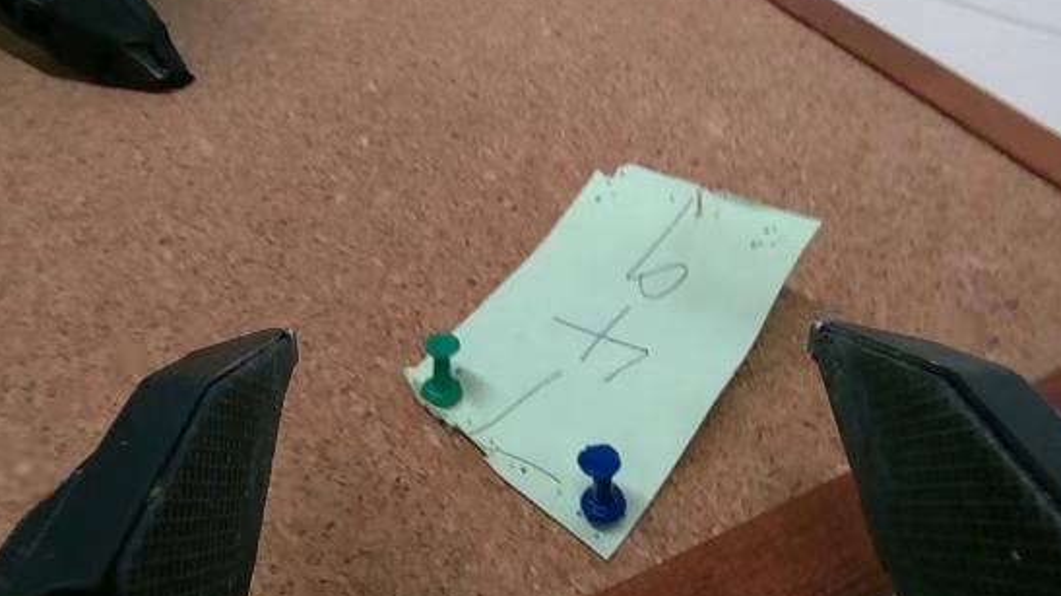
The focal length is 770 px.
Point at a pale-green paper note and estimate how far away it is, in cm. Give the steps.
Position in the image: (617, 344)
Endpoints: (536, 250), (719, 397)
Apparent span = √((719 - 536)² + (397 - 250)²) = 235 px
Real span ≈ 5.0 cm
Distance from the camera = focal length · real span / apparent span = 770 · 5.0 / 235 = 16.4 cm
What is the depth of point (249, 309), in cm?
15.9
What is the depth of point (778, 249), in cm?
15.8
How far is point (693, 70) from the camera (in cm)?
22.5
